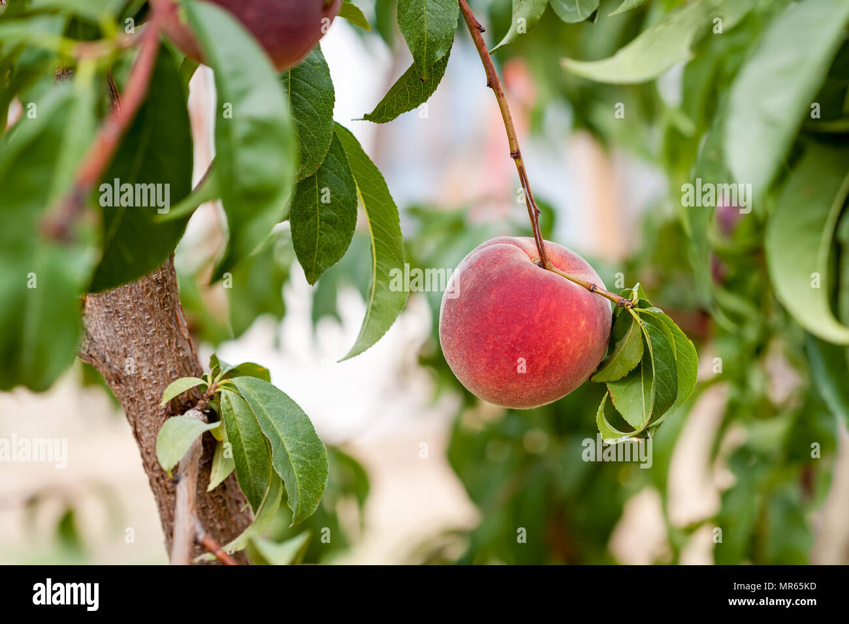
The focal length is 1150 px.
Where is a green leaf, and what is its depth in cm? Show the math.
Position in the image: (149, 183)
Edges: (119, 284), (169, 51)
Size in pixels = √((169 − 119)² + (284 − 51)²) = 238 px
Physical size ≈ 8.1 cm
Depth = focal length × physical size / size in pixels = 1150 × 8.1 / 238 = 39.1 cm
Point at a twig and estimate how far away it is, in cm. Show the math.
Position in the image: (106, 138)
Edges: (53, 240), (157, 14)
Size in pixels = √((157 − 53)² + (240 − 14)²) = 249 px
Physical size ≈ 6.8 cm
Depth = focal length × physical size / size in pixels = 1150 × 6.8 / 249 = 31.4 cm
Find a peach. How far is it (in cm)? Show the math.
Position in the image: (522, 323)
Edges: (449, 279), (595, 368)
Size in pixels = √((595 − 449)² + (368 − 279)²) = 171 px
Physical size ≈ 7.5 cm
Depth = focal length × physical size / size in pixels = 1150 × 7.5 / 171 = 50.4 cm
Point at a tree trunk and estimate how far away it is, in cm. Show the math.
Position in the image: (141, 379)
Edges: (121, 287), (240, 562)
Size in pixels = √((240 − 121)² + (562 − 287)²) = 300 px
Physical size ≈ 14.2 cm
Depth = focal length × physical size / size in pixels = 1150 × 14.2 / 300 = 54.4 cm
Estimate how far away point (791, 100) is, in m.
0.379
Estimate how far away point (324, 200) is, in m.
0.520
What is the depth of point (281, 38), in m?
0.381
